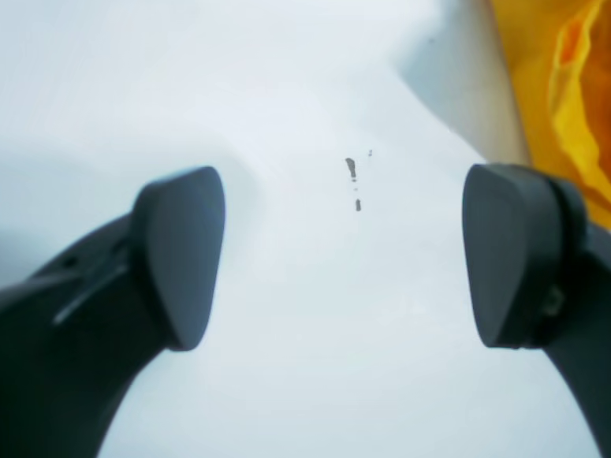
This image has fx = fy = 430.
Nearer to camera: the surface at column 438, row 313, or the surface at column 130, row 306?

the surface at column 130, row 306

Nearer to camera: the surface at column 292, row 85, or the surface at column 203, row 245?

the surface at column 203, row 245

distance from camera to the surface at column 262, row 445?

about 167 millimeters

